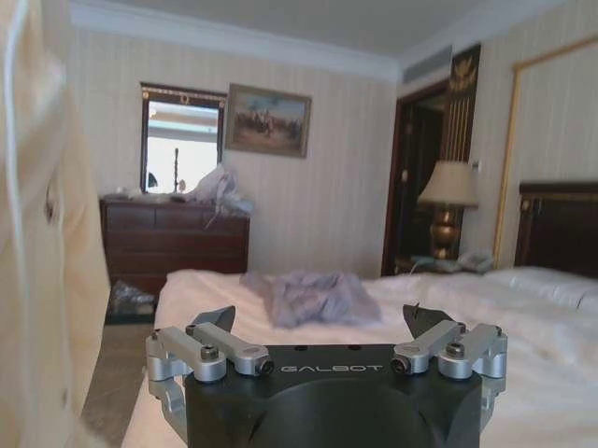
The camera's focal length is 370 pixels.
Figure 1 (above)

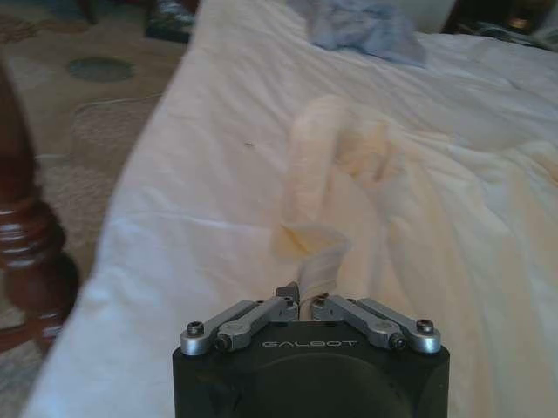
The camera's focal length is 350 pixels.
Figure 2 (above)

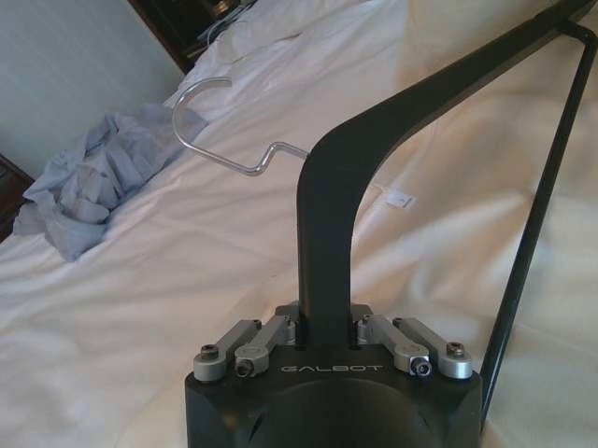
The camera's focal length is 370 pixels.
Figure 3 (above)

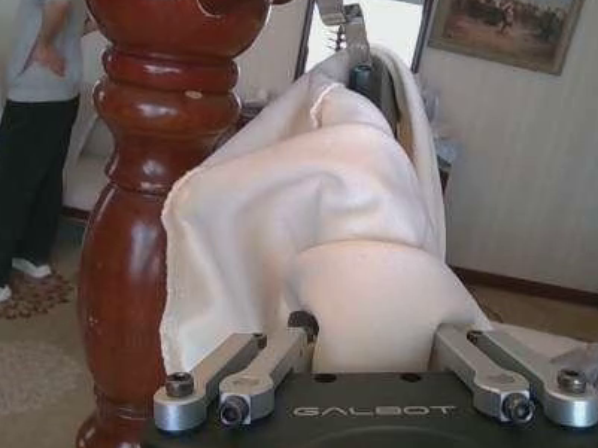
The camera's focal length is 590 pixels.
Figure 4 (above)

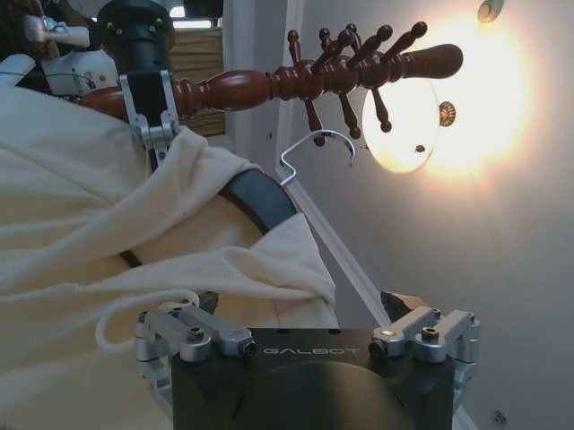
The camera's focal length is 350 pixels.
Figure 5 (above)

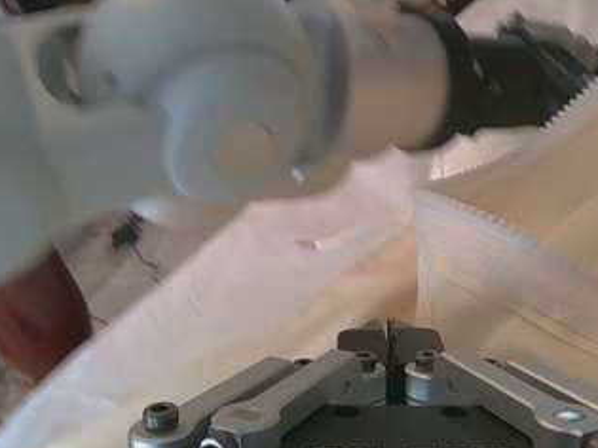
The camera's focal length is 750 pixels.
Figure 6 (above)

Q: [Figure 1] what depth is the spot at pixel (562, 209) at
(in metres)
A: 2.07 m
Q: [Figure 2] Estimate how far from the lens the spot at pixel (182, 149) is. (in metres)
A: 0.46 m
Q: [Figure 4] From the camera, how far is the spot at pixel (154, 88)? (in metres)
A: 0.27 m
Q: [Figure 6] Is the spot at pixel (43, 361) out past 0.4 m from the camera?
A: Yes
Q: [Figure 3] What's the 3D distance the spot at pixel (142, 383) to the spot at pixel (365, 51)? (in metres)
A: 0.54 m
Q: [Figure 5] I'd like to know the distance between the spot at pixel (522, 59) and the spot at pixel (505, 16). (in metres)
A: 0.22 m
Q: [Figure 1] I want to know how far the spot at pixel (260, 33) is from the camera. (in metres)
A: 3.41 m
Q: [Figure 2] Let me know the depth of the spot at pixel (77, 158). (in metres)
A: 1.34 m
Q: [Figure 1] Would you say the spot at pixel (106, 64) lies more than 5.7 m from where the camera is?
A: No
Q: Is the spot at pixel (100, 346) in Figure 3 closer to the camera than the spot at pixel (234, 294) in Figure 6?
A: Yes
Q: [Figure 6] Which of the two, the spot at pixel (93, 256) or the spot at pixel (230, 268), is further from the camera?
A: The spot at pixel (93, 256)
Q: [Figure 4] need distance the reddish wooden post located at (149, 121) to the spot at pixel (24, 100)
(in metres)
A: 2.47 m
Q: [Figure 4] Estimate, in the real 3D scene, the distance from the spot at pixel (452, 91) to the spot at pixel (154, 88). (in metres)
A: 3.34 m
